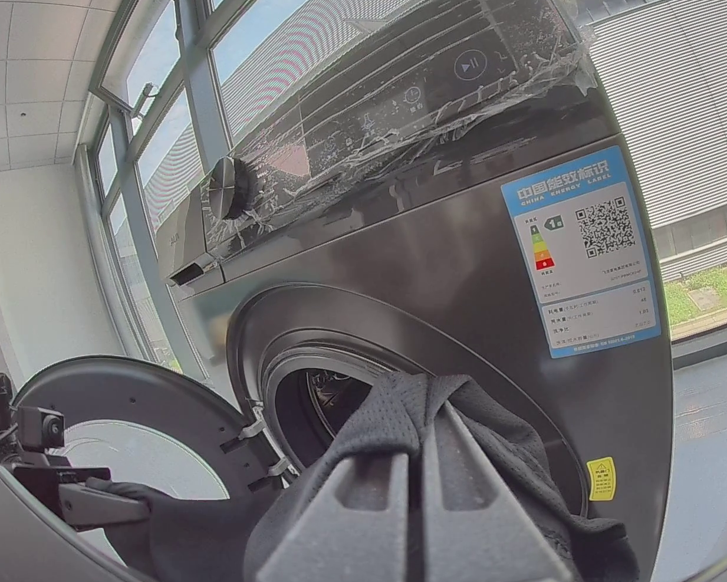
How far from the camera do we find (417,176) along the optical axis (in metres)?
0.17

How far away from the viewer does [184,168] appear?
1.74 metres

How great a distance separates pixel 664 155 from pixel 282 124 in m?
0.97

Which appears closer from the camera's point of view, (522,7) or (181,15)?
(522,7)

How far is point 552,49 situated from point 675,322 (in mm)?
1076

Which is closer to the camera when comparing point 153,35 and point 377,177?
point 377,177

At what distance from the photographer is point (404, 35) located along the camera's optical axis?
0.472ft

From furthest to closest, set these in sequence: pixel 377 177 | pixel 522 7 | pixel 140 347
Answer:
pixel 140 347, pixel 377 177, pixel 522 7

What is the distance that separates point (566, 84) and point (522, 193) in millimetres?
61

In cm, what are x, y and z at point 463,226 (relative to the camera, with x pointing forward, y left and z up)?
(16.8, -5.8, 3.7)

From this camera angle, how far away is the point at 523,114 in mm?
124

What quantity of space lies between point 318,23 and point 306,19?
77 millimetres

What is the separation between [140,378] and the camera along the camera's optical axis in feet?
1.24

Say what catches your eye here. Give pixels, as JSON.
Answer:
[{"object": "black cloth", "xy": [500, 461]}]

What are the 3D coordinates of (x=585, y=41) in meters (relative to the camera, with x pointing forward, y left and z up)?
(0.090, -0.105, 0.116)

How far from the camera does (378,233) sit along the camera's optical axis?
0.20 meters

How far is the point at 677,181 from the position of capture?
54.1 cm

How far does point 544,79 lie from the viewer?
0.347 ft
